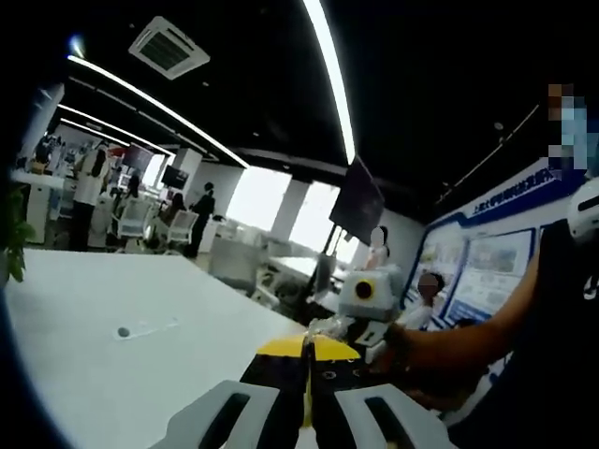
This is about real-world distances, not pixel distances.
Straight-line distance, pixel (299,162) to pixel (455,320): 163.4 inches.
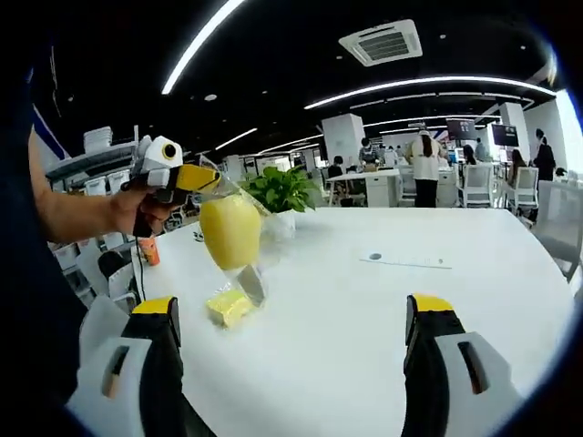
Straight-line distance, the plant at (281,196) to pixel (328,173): 141.5 inches.
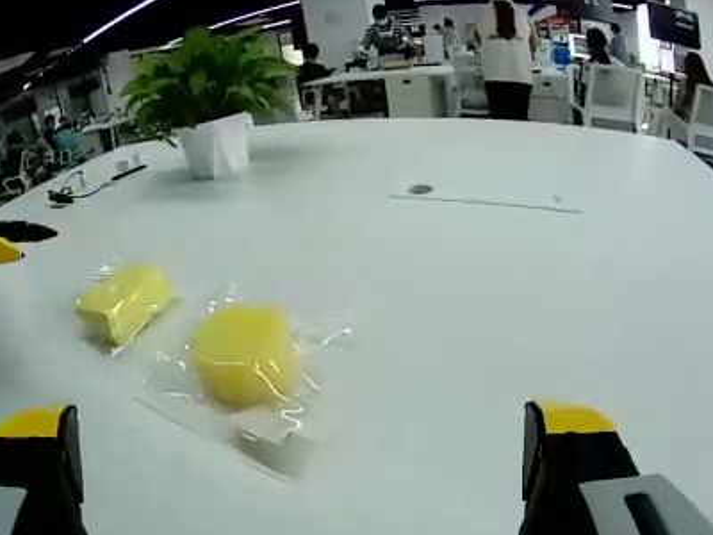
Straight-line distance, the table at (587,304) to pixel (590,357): 2.7 inches.
